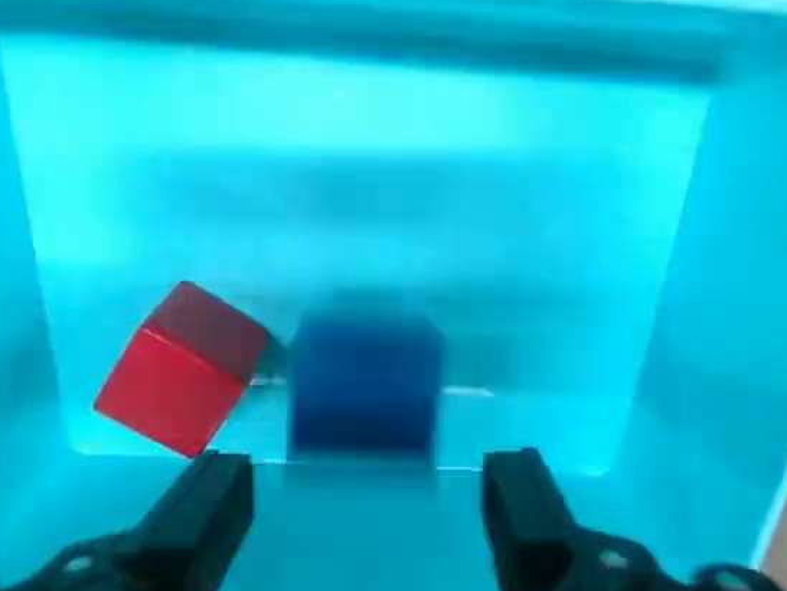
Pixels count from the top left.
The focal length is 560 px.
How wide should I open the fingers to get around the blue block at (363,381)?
6.8 cm
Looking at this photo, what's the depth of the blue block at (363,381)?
25.0 cm
